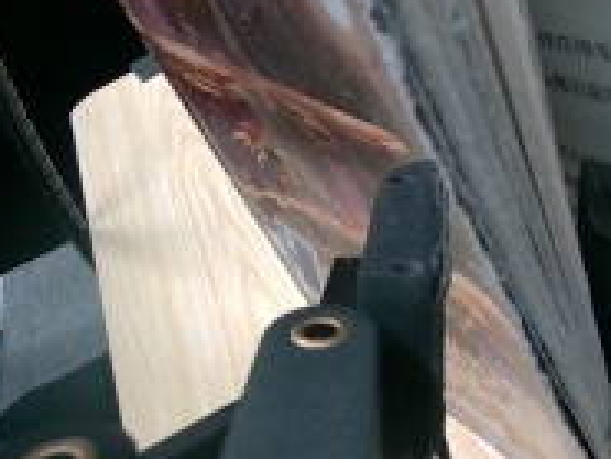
Operator: what's the real distance the pages at x=493, y=153 to point x=592, y=427
(in cm) Digits only.
Robot: 3.7
Operator: Tell me the distance from the camera to point x=592, y=427. (in cm) Digits only.
Robot: 8.3
Operator: Compute the depth of the pages at x=493, y=153 in camera coordinates. (in cm) Digits only.
Robot: 7.1
